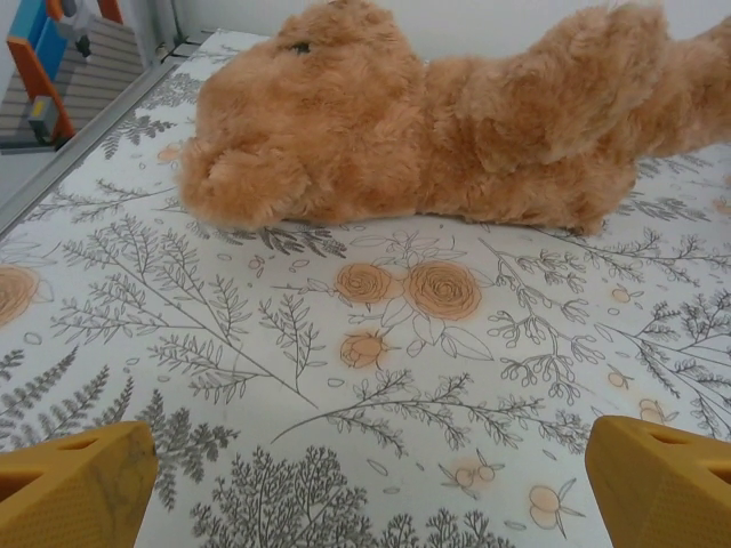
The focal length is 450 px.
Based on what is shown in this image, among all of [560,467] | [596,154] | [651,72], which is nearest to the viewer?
[651,72]

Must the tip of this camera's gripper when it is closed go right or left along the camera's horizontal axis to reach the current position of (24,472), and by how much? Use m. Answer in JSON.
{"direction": "left", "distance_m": 0.056}

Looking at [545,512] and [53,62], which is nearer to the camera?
[545,512]

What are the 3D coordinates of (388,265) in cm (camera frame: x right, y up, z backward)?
(1.5, 0.5, -24.0)

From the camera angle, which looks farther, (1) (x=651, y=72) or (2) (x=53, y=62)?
(2) (x=53, y=62)

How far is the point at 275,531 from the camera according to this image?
15.4 centimetres

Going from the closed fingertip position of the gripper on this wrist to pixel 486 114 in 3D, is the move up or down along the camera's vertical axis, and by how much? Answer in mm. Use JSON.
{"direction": "up", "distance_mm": 99}

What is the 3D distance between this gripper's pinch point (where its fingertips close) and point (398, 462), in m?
0.088

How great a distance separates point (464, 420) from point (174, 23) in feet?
1.583

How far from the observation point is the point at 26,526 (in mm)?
61

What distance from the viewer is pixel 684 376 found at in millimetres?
208

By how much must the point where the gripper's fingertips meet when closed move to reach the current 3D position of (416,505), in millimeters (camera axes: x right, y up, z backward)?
(18, -49, -70)

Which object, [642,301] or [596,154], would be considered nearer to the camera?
[596,154]

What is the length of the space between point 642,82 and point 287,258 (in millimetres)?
170

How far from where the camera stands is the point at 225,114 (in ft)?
0.675

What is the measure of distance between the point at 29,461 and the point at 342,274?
0.168 metres

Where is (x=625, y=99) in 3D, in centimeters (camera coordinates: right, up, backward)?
(9.2, 6.0, -15.4)

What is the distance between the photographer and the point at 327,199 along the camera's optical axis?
21.4 cm

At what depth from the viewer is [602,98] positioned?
0.500 ft

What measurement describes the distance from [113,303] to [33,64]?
0.788 feet

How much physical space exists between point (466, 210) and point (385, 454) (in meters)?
0.133

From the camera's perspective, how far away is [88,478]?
7.4 cm

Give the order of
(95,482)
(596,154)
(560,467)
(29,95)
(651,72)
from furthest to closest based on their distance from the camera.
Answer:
(29,95) > (596,154) > (560,467) > (651,72) > (95,482)

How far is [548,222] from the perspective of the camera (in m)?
0.241

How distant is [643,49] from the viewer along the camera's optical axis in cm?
15.0

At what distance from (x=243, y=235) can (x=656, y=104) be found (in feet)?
0.707

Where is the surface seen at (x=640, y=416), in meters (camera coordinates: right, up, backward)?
(0.121, -0.062, -0.193)
